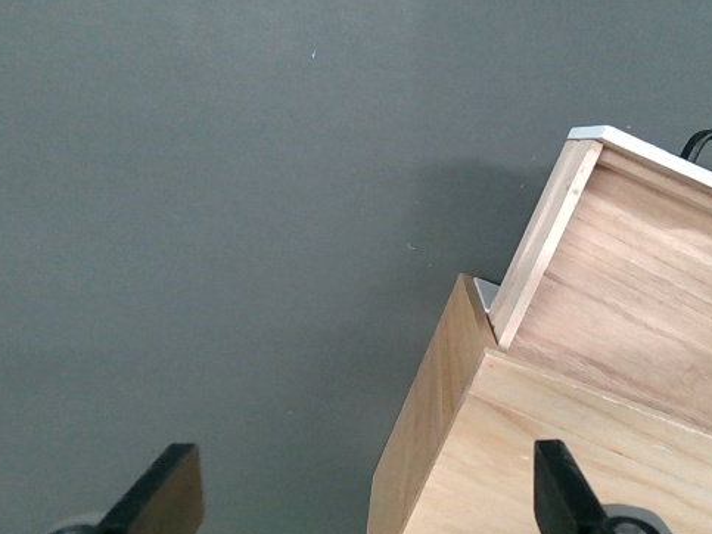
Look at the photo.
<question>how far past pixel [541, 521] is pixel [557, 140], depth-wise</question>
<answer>383 millimetres.</answer>
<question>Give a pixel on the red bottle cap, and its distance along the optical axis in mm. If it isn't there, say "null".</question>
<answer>null</answer>
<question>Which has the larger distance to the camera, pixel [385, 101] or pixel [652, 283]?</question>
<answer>Pixel [385, 101].</answer>
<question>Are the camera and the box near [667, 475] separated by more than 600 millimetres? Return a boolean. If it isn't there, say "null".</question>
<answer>False</answer>
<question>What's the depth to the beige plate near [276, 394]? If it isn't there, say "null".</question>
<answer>null</answer>
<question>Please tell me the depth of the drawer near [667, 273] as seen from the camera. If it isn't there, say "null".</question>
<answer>410 millimetres.</answer>
